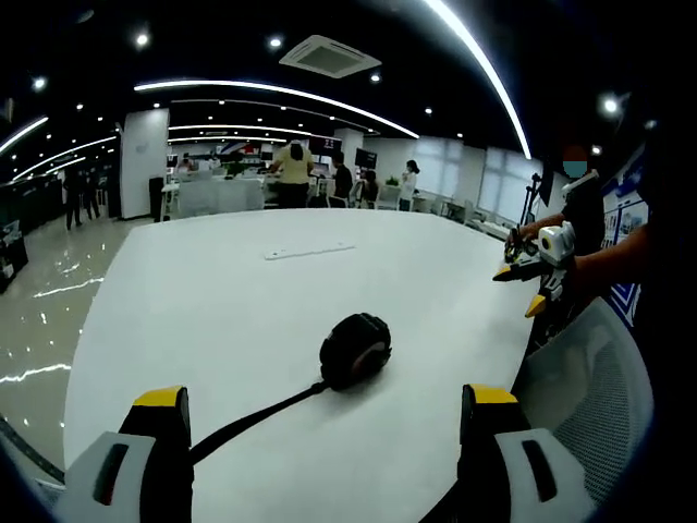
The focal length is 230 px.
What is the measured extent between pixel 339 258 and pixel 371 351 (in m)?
0.408

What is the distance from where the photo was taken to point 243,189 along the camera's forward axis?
3.647 ft

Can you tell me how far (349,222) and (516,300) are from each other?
0.767 meters

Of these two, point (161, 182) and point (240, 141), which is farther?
point (240, 141)

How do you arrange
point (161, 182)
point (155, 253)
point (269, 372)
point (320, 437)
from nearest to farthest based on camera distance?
point (320, 437) → point (269, 372) → point (155, 253) → point (161, 182)

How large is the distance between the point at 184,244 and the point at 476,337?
0.803m

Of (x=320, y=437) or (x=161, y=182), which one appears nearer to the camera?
(x=320, y=437)

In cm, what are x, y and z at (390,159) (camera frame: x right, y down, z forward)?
(166.0, -365.6, 646.7)

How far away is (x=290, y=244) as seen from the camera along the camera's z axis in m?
0.683

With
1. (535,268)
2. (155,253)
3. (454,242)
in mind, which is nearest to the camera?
(535,268)

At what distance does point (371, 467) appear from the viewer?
0.169 meters

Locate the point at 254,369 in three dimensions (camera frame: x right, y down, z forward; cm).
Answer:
(-10.7, 12.1, 26.6)

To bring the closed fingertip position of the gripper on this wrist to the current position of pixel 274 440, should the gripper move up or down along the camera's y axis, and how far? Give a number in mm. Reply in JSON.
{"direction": "down", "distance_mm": 110}

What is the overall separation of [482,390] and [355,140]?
7379 mm

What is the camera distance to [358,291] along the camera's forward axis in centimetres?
48.1

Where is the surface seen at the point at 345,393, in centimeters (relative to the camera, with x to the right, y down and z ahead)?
(1.0, 14.4, 25.5)

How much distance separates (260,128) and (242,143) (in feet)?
2.290

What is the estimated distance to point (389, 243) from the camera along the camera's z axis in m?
0.823

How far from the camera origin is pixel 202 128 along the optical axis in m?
4.784

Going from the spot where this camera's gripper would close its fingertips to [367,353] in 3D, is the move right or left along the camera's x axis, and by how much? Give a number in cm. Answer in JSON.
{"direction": "right", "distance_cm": 2.9}

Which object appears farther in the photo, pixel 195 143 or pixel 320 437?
pixel 195 143

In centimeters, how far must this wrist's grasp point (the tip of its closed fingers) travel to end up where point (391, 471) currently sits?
15.4

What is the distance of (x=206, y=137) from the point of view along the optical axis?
5040 millimetres

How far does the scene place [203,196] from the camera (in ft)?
3.337

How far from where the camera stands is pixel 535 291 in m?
0.631

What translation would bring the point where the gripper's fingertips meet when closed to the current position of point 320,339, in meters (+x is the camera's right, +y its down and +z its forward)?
(-0.029, 0.037, 0.223)

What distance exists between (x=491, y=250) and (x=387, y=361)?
1120 mm
